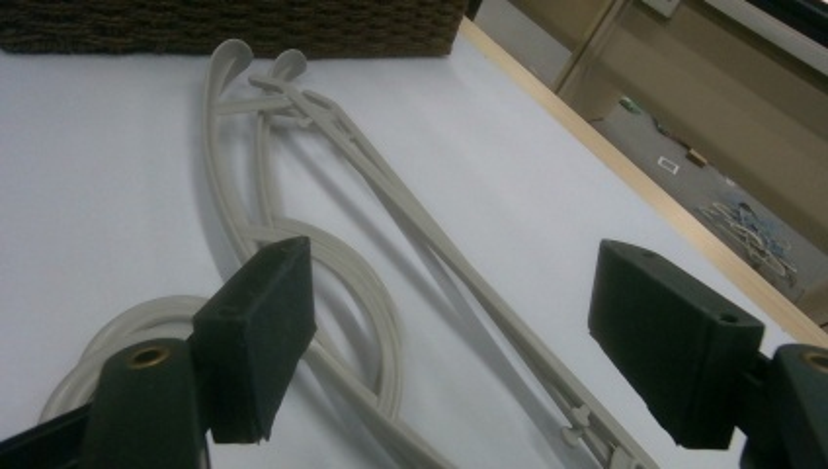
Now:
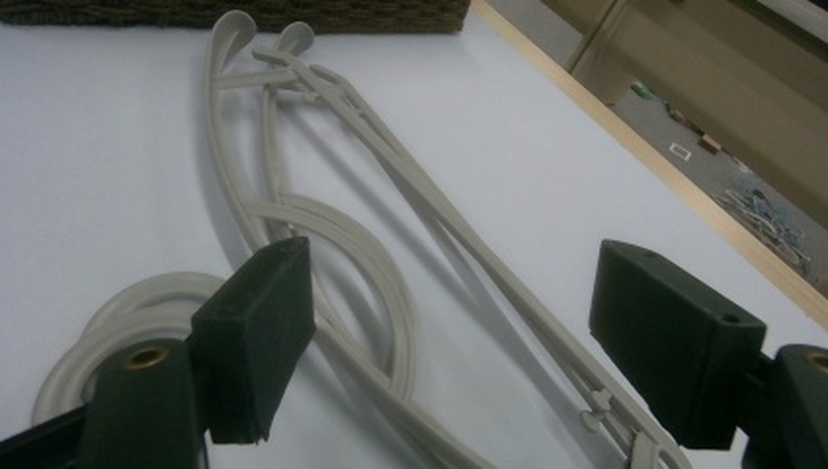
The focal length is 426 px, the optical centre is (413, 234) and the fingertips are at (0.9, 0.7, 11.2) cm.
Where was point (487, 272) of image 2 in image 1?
[471, 292]
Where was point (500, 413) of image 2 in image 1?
[484, 429]
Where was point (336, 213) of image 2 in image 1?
[328, 237]
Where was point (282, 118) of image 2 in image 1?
[276, 143]
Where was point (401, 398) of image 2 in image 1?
[387, 416]
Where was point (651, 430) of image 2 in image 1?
[627, 445]
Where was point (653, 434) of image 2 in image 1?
[629, 449]
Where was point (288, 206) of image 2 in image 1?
[280, 229]
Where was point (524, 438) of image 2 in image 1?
[507, 454]
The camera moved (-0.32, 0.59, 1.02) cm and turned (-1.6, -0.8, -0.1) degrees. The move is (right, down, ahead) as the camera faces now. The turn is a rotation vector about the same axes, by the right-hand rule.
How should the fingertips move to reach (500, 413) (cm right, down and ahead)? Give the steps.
Same point in image 1: (484, 429)
Lens distortion: small
Without the rotation = (484, 429) rotated by (1.6, 0.8, 0.1) degrees = (489, 415)
Shift in x = 489 − 500 = -11 px
Pixels from centre = 489 − 413 = 76 px
Depth = (focal length × move right − pixels from centre × move ahead) / shift = (426 × (-0.32) − 76 × 1.02) / (-11) = (-136.32 − 77.52) / (-11) = -213.84 / (-11) = 19.4 cm
Right of the camera = (x − centre x) × depth / focal length = (500 − 413) × 19.4 / 426 = 4.0 cm
Down from the camera = (y − centre y) × depth / focal length = (413 − 234) × 19.4 / 426 = 8.2 cm
Offset = (right, down, depth) − fingertips = (4.0, 8.2, 19.4) − (0.9, 0.7, 11.2) = (3.1, 7.5, 8.2) cm
Would closing now pinch that exact spot? no
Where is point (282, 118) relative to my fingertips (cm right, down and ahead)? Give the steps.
Same point in image 1: (276, 143)
Lens distortion: small
Without the rotation = (276, 143) rotated by (1.6, 0.8, 0.1) degrees = (282, 131)
Shift in y = 131 − 118 = 13 px
Pixels from centre = 131 − 234 = -103 px
Depth = (focal length × move down − pixels from centre × move ahead) / shift = (426 × 0.59 − (-103) × 1.02) / 13 = (251.34 − (-105.06)) / 13 = 356.4 / 13 = 27.4 cm
Right of the camera = (x − centre x) × depth / focal length = (282 − 413) × 27.4 / 426 = -8.4 cm
Down from the camera = (y − centre y) × depth / focal length = (118 − 234) × 27.4 / 426 = -7.5 cm
Offset = (right, down, depth) − fingertips = (-8.4, -7.5, 27.4) − (0.9, 0.7, 11.2) = (-9.3, -8.2, 16.2) cm
Would closing now pinch that exact spot? no
